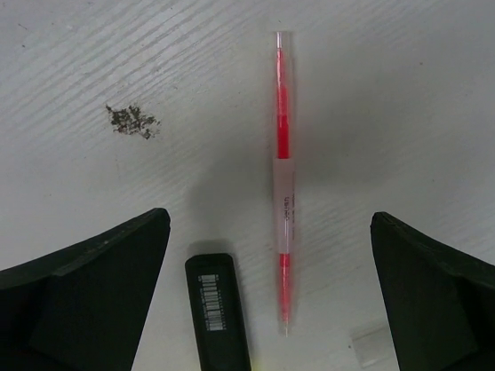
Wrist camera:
how much left or right till im lined up with the yellow highlighter at (210, 273)
(Unit: cm) Digits only. Count right as positive.
-2.9
What's the distance to the yellow highlighter at (210, 273) from the camera position? (Unit: cm) Digits only.
16.8
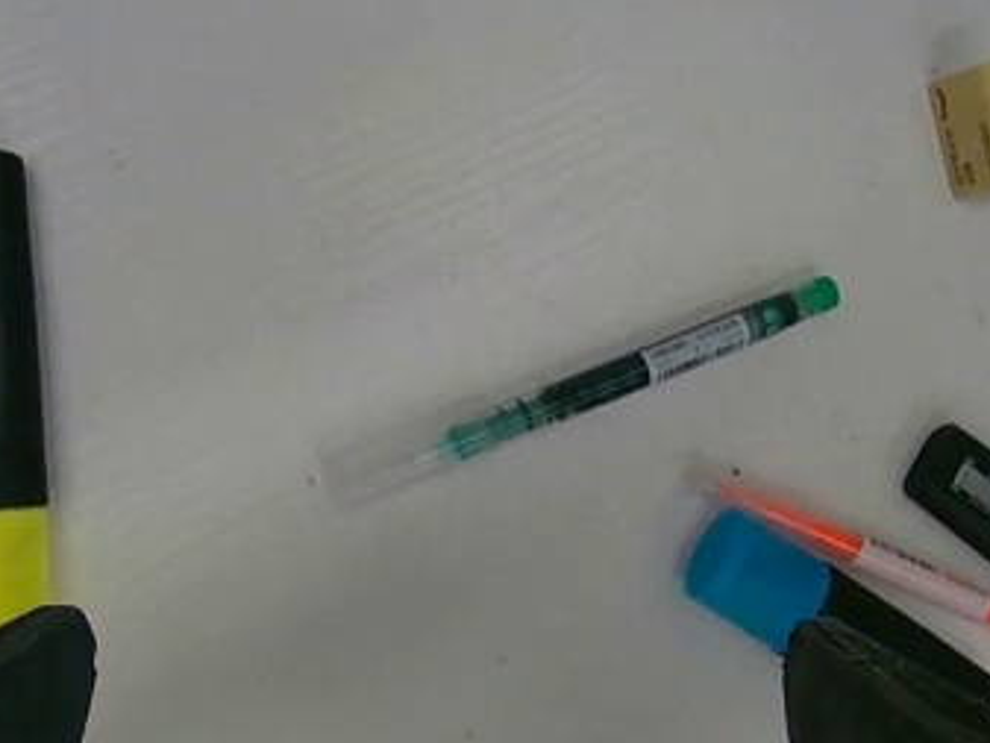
how much left or right till im lined up with the beige eraser at (985, 107)
(Unit: cm) Digits only. Use signs: + is right.
13.5
What's the distance to the orange pen at (885, 562) from the camera position? (Unit: cm) Digits only.
30.8
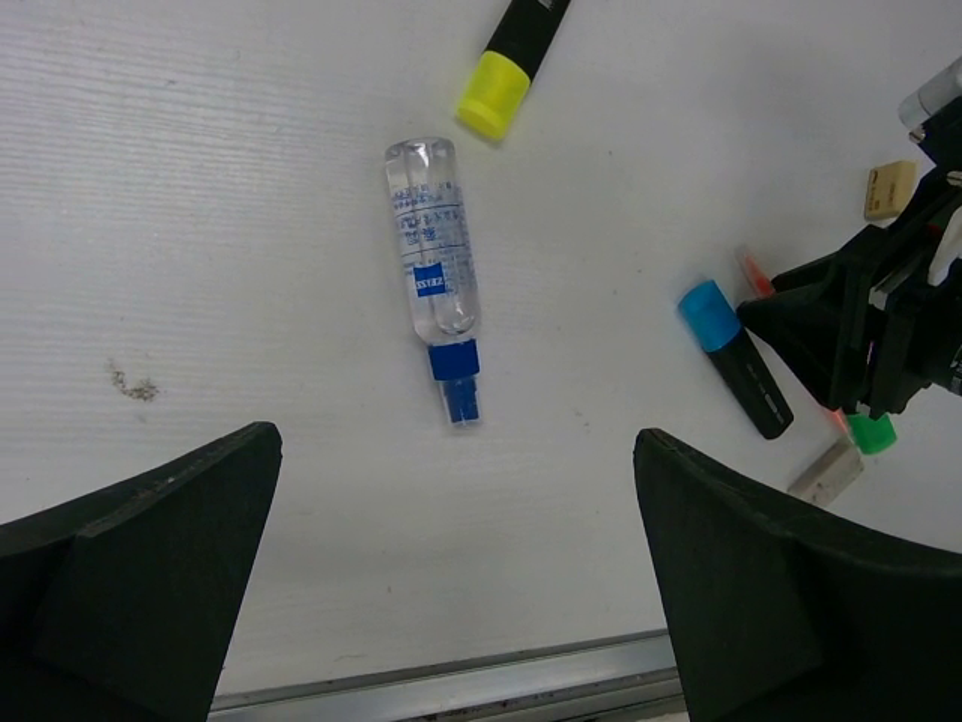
how much left or right till im lined up with the blue highlighter at (723, 337)
(Unit: cm) Digits only. Positive means right.
14.3
What's the distance to the yellow highlighter at (526, 30) from the camera position? (Unit: cm) Digits only.
27.9
